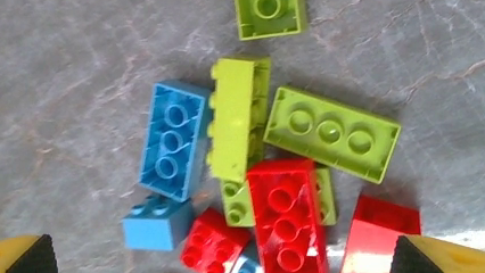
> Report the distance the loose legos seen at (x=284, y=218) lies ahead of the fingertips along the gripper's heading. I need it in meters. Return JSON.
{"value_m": 0.105}
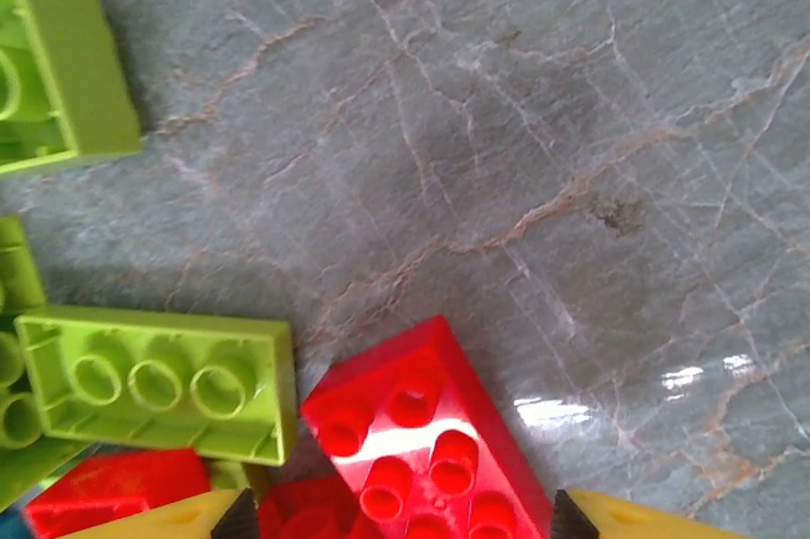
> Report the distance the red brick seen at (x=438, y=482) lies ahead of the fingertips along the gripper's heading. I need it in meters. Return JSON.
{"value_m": 0.009}
